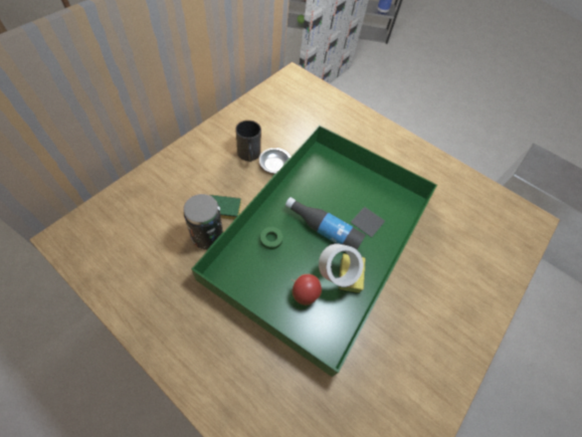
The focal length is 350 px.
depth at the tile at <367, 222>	39.5 in
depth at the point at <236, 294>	34.0 in
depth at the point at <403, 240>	38.9 in
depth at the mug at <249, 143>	39.8 in
